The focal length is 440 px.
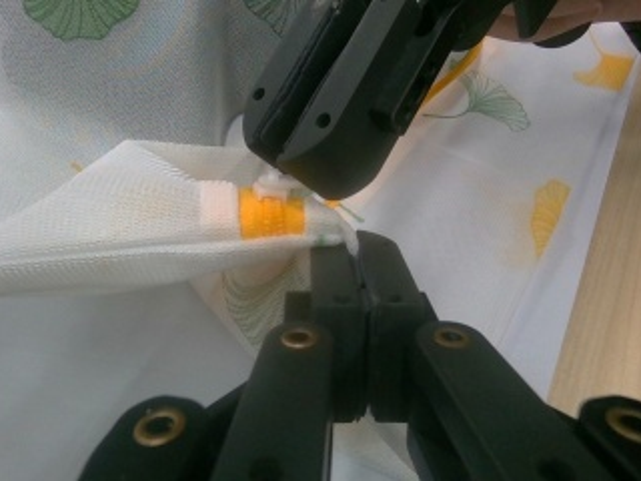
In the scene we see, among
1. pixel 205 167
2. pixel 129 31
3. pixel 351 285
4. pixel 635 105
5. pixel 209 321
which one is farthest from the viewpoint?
pixel 635 105

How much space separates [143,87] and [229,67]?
39mm

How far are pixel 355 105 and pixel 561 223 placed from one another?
149mm

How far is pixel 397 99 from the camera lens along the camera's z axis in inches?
3.61

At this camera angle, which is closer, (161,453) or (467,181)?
(161,453)

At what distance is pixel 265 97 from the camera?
0.110 meters

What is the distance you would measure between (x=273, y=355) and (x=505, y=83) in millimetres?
242

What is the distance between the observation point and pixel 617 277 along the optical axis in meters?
0.203

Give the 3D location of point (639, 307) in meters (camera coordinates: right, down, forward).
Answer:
(0.141, 0.030, 0.196)

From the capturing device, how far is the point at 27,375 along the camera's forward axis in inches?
5.54

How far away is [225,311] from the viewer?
0.504 feet

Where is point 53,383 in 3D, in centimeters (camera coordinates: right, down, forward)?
(-8.9, 4.8, 14.0)

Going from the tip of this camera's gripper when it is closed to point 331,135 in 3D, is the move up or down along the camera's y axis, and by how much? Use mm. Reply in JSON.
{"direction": "up", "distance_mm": 28}

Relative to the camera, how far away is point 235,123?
208 millimetres

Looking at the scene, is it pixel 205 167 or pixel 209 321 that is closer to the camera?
pixel 205 167

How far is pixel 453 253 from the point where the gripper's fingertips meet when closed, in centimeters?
8.5

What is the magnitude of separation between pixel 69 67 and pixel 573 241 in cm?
23.4

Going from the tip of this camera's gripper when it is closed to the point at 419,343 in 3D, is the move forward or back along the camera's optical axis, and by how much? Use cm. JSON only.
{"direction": "back", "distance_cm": 4.3}

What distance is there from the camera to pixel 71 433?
0.133m

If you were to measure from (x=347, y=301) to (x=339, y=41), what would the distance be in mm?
67

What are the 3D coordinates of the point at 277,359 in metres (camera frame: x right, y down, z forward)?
(-0.007, 0.018, 0.066)

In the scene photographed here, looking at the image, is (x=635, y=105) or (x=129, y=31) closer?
(x=129, y=31)

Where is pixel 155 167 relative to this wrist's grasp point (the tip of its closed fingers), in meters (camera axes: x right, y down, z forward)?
(-0.052, -0.027, 0.005)

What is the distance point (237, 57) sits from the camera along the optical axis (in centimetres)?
19.8

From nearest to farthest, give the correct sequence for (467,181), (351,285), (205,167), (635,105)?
1. (351,285)
2. (205,167)
3. (467,181)
4. (635,105)

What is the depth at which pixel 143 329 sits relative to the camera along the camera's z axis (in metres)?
0.153

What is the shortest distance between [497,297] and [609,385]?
0.181 feet
